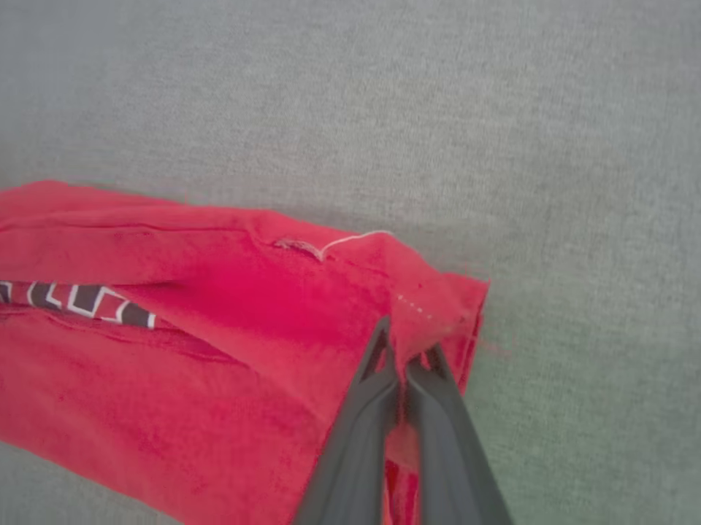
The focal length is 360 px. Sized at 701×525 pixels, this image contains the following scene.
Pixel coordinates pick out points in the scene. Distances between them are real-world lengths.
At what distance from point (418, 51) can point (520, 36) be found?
58mm

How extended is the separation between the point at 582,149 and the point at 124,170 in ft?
0.856

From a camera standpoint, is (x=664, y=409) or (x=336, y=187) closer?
(x=664, y=409)

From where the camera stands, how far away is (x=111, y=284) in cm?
18.5

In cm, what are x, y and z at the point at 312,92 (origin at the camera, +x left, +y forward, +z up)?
(2.1, 21.2, 10.0)

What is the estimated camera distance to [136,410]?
0.178m

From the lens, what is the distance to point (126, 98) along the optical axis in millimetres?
252

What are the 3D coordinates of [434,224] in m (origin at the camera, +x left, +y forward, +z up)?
(-0.042, 0.172, 0.018)

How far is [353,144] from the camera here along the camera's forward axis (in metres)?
0.196

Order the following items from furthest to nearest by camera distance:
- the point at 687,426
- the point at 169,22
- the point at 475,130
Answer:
the point at 169,22 → the point at 475,130 → the point at 687,426

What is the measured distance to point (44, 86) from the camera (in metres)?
0.284

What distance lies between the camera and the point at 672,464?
12.4cm

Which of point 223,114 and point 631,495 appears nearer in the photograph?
point 631,495

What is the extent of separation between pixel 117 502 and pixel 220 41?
0.277 meters

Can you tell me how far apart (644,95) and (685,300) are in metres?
0.106

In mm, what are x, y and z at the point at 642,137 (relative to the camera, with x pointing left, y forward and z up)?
(-144, 158, 62)

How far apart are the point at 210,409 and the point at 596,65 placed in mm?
259

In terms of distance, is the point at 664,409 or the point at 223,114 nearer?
the point at 664,409

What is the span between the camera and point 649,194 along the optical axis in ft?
0.492

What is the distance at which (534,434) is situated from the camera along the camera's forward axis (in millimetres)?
140

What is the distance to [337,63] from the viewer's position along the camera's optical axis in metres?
0.214

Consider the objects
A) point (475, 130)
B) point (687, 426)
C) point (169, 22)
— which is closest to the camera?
point (687, 426)

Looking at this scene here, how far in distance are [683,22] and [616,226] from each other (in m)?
0.134
